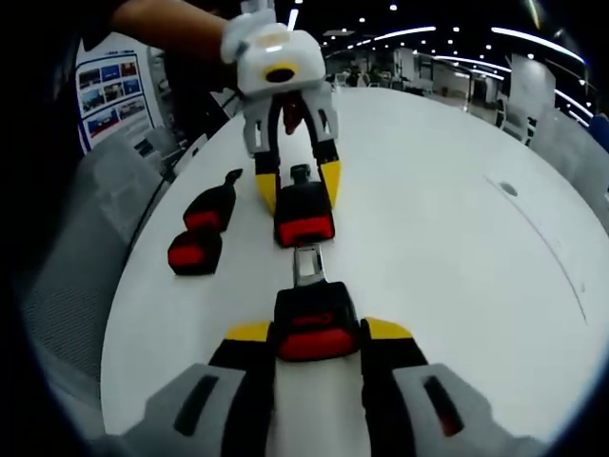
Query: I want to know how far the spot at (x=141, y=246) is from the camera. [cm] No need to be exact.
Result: 22 cm.
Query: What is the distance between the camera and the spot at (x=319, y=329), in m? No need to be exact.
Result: 0.10 m.
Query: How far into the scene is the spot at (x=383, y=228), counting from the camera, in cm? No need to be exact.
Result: 18 cm.
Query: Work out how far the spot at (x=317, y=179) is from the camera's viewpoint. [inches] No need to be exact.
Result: 10 in.
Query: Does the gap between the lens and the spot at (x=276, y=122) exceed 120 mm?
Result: Yes.
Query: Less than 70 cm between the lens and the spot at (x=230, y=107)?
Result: No.
